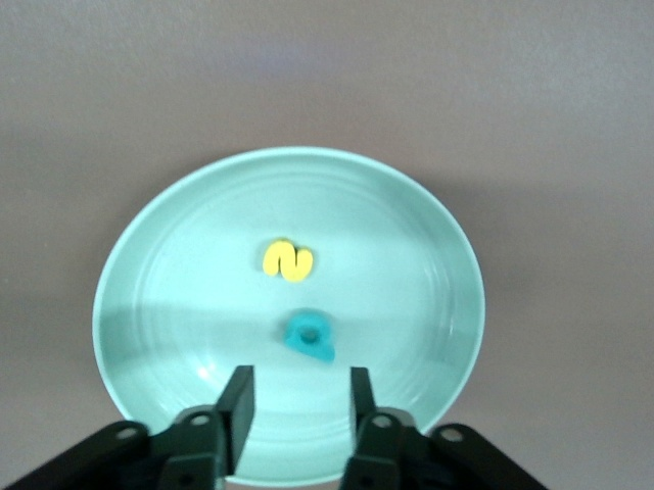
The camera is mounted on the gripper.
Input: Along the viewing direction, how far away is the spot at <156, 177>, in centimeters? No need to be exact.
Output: The spot at <156, 177> sits about 19 centimeters away.
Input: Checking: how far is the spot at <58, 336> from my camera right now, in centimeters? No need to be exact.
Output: Roughly 21 centimeters.
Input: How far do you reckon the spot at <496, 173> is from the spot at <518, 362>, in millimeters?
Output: Somewhere around 130 millimeters.
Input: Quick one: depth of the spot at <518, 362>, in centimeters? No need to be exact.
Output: The spot at <518, 362> sits about 26 centimeters away.
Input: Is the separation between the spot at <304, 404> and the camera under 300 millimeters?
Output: Yes
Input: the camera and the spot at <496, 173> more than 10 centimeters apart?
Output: Yes
